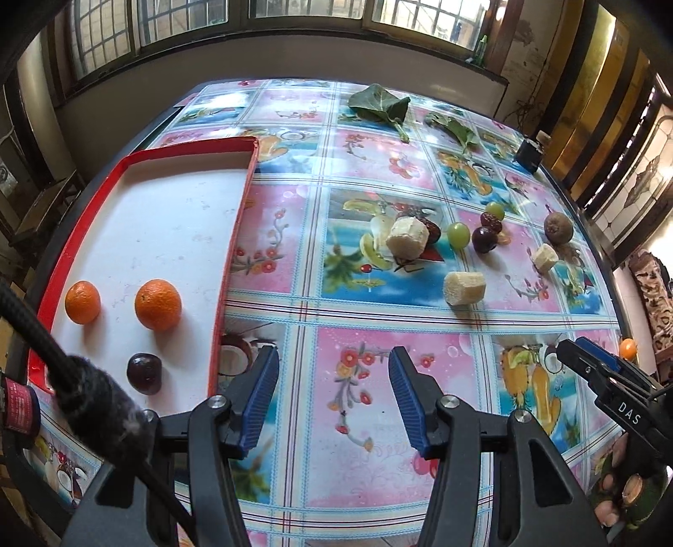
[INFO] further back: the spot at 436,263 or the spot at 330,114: the spot at 330,114
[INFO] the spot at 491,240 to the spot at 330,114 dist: 13 inches
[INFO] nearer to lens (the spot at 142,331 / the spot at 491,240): the spot at 142,331
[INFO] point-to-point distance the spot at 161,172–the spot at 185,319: 8 inches
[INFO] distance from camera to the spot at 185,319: 7 inches
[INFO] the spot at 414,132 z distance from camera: 14 inches
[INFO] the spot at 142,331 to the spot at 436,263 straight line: 10 inches
